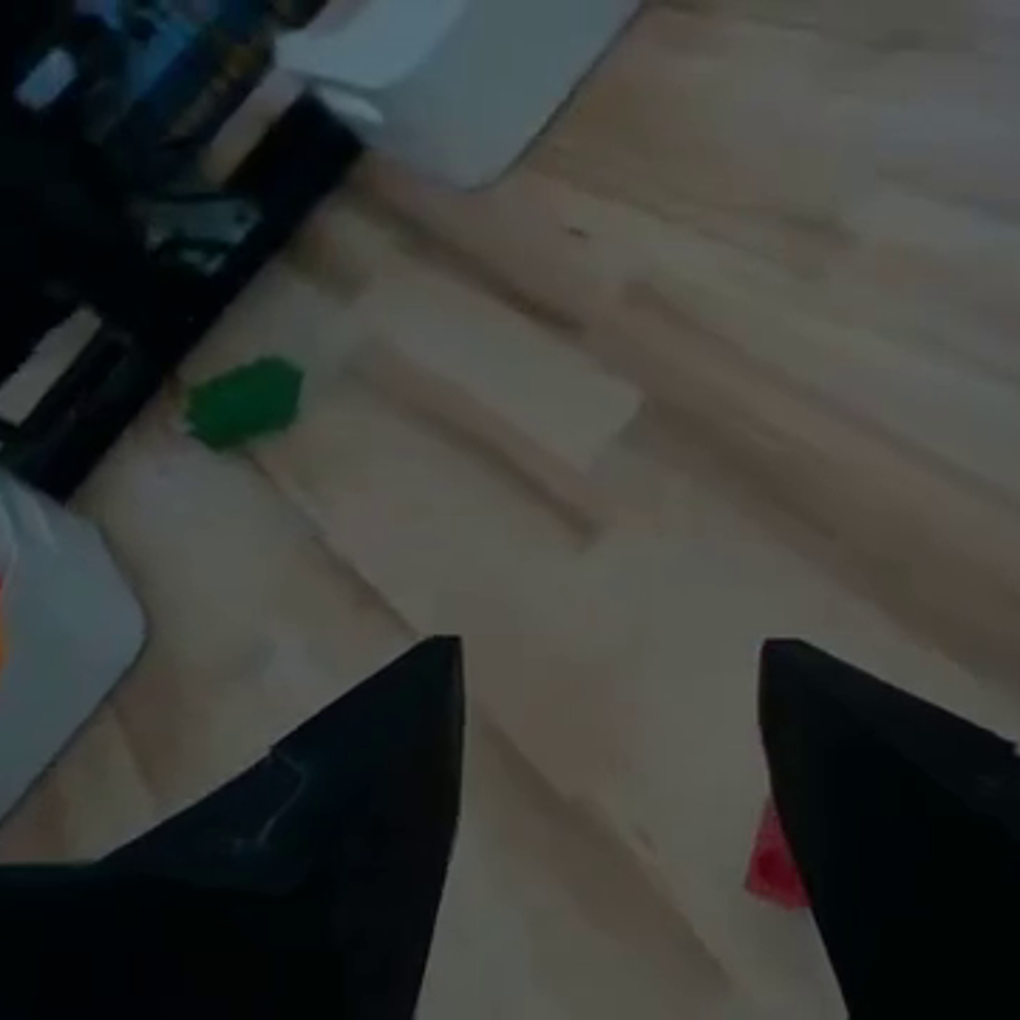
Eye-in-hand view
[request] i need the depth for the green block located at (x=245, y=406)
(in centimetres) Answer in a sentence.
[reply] In camera coordinates, the green block located at (x=245, y=406) has a depth of 47.8 cm.
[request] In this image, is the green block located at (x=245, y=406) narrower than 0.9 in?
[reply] nope
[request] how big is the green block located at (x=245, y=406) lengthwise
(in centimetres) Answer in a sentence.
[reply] Physically, the green block located at (x=245, y=406) is about 6.5 cm in length.
